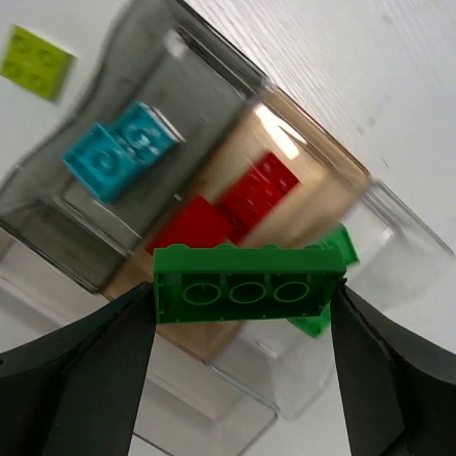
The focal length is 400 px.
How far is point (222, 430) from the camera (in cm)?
34.9
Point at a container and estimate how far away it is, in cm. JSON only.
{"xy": [5, 297], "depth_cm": 30.6}
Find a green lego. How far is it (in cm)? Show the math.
Position in the image: (34, 63)
Endpoints: (22, 86), (44, 41)
Span in pixels = sqrt((44 - 22)^2 + (86 - 41)^2) = 50 px
Real span: about 3.1 cm
Depth = focal length * real span / span in pixels = 400 * 3.1 / 50 = 24.8 cm
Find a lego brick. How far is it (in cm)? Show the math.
Position in the image: (225, 282)
Endpoints: (155, 285), (341, 278)
Span in pixels = sqrt((341 - 155)^2 + (285 - 278)^2) = 186 px
Real span: about 6.2 cm
Depth = focal length * real span / span in pixels = 400 * 6.2 / 186 = 13.3 cm
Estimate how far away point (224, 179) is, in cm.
29.1
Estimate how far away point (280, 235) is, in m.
0.307
